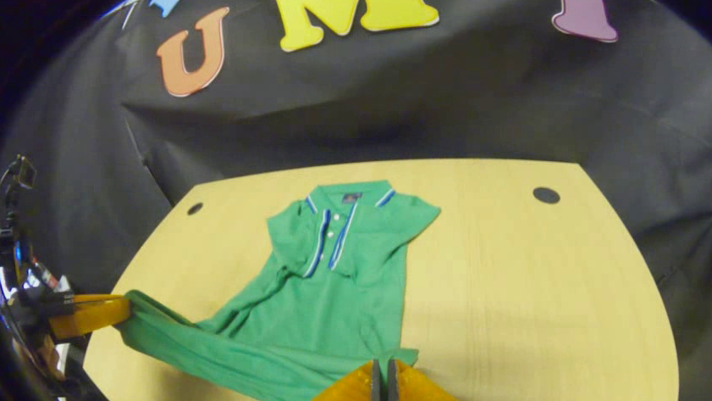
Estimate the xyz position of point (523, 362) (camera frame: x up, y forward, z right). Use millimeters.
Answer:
(-191, 201, 180)

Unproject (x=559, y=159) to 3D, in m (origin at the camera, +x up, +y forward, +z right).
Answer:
(0.136, 0.510, 0.471)

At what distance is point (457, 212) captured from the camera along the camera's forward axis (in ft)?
1.44

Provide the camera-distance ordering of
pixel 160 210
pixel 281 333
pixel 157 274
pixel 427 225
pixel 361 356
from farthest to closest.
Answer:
pixel 160 210
pixel 157 274
pixel 427 225
pixel 281 333
pixel 361 356

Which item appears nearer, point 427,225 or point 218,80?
point 427,225

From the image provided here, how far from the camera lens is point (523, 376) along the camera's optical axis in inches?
7.34

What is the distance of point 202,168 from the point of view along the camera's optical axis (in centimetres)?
87.8

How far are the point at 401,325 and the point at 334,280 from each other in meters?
0.12

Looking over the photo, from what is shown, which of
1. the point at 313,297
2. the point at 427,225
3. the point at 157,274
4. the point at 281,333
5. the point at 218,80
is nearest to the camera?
the point at 281,333

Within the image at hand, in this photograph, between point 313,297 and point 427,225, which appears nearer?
point 313,297

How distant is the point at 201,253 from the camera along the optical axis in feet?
1.63

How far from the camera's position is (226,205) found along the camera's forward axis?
0.64 metres

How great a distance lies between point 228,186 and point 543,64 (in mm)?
859

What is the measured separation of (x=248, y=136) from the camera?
0.74 m

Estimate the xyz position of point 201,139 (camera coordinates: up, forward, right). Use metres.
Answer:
(0.252, 0.780, -0.514)

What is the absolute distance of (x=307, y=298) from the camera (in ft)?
1.12

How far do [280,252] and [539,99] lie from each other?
0.61 m

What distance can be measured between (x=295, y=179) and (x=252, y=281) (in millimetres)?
350

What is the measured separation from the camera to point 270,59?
55.4 centimetres

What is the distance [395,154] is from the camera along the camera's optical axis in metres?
0.66

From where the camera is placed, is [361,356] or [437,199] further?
[437,199]

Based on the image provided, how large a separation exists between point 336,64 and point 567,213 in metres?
0.57

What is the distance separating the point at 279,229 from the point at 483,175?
16.78 inches
